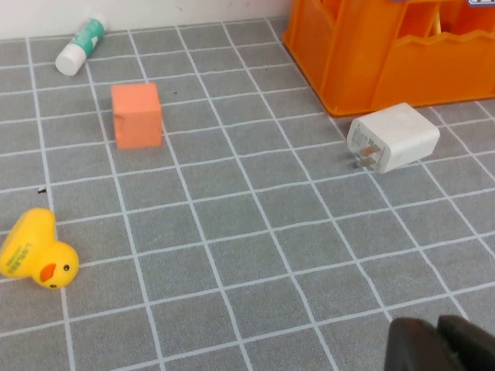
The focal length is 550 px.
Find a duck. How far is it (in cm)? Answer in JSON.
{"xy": [32, 253], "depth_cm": 32.9}
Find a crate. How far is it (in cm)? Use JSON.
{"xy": [371, 51], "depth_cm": 44.5}
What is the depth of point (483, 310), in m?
0.36
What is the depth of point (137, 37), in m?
0.56
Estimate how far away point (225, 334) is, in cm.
33.9
